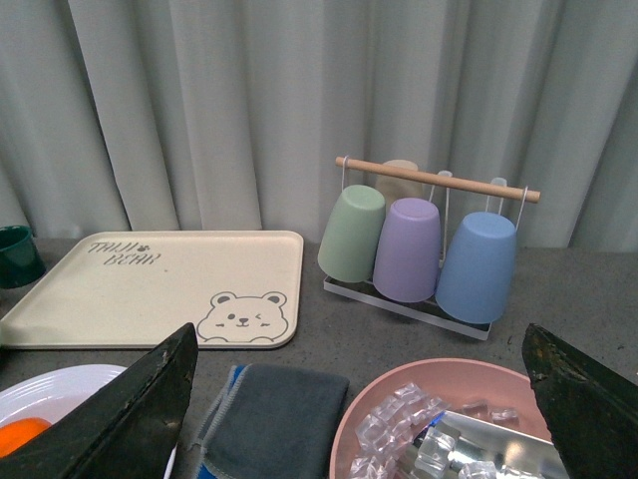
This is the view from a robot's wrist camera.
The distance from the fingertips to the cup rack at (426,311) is 436 millimetres.
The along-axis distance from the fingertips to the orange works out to 143 millimetres.
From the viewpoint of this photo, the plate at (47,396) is 407 millimetres away.
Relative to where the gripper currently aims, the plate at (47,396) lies 291 millimetres left and 271 millimetres down.
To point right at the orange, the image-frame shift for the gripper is down.
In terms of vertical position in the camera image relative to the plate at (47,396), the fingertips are further up.
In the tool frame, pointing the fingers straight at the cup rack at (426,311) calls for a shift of 128 millimetres right and 262 millimetres down.
